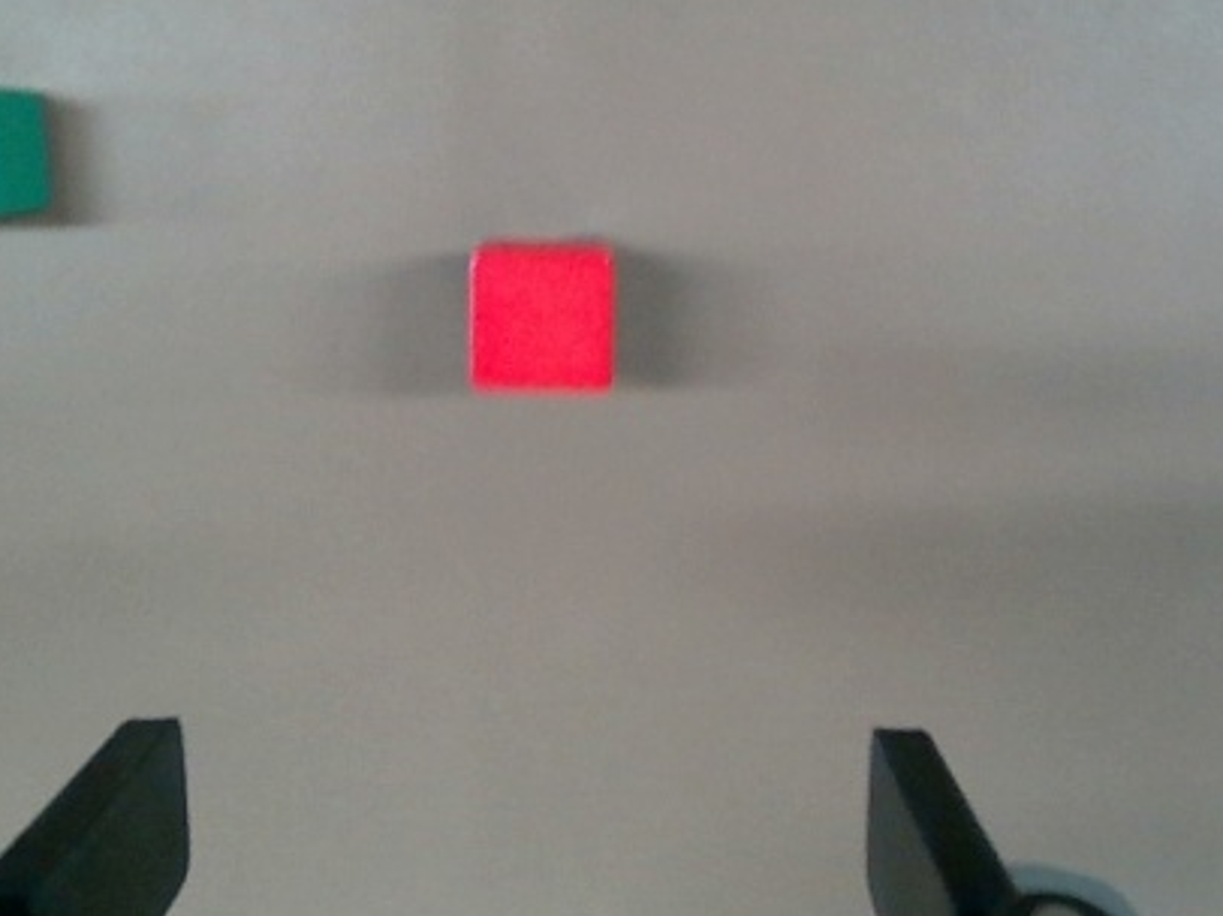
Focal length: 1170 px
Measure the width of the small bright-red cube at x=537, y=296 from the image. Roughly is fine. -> 2 inches
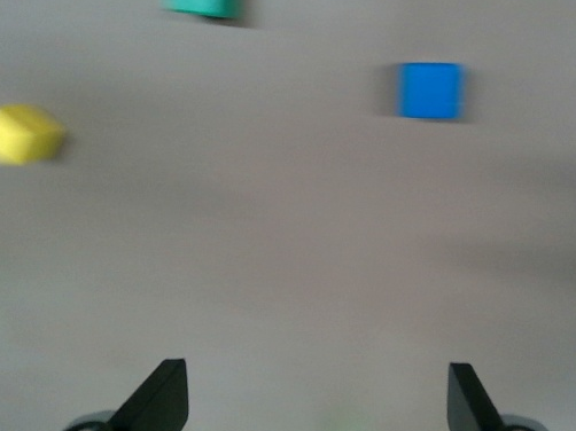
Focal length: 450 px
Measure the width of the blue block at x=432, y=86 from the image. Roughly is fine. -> 2 inches
